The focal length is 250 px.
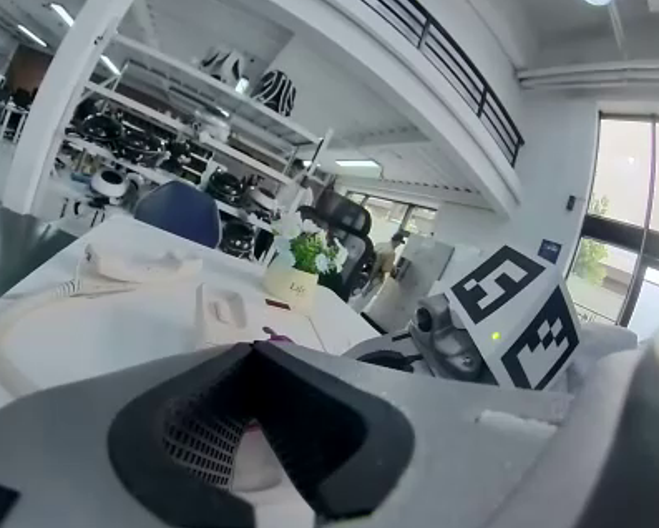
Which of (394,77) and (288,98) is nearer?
(288,98)

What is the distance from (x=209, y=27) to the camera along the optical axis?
1.918 meters

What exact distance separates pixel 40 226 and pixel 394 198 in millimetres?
5081

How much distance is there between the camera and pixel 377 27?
1.624 metres

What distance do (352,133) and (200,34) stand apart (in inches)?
106.97

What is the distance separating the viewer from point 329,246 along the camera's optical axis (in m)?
0.580

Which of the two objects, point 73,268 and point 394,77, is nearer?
point 73,268

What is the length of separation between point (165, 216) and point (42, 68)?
18.752 ft

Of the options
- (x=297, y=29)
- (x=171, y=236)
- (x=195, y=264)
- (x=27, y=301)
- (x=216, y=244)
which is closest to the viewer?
(x=27, y=301)

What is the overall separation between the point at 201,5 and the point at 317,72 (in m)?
1.523

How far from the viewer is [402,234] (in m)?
4.592

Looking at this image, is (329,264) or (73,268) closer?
(73,268)

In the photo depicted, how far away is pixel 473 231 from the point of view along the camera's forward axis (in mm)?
4043

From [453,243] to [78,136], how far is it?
5007 mm

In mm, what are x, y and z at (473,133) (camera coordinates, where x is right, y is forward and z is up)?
(1731, 2606, 1376)

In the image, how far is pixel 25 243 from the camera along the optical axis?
85.0cm

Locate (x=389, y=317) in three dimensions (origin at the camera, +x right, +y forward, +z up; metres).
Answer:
(0.992, 4.337, -0.891)

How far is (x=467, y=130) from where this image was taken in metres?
2.587

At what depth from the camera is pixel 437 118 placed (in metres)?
2.346

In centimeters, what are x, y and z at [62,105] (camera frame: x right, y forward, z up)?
(-176.1, 83.6, 103.7)

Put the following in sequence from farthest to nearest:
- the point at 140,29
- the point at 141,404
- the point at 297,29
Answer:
the point at 140,29
the point at 297,29
the point at 141,404

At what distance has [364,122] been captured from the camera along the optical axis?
319.7 centimetres

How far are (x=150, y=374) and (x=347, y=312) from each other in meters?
0.677
